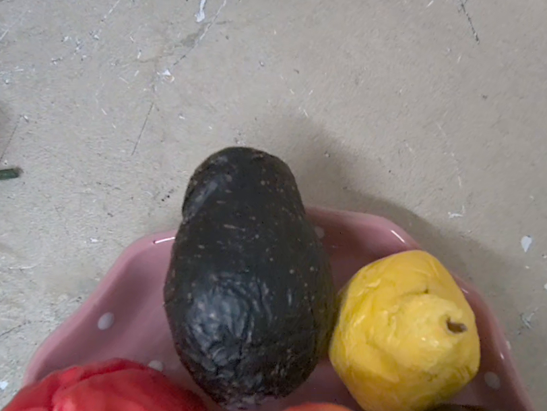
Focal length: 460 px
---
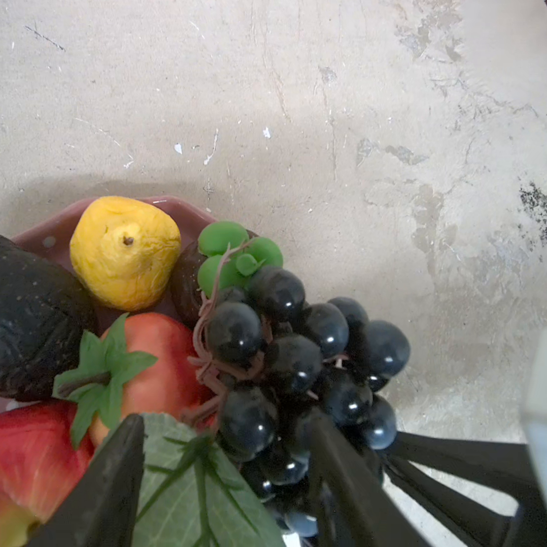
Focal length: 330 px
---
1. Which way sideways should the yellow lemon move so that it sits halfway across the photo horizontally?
right
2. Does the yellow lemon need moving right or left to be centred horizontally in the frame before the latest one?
left
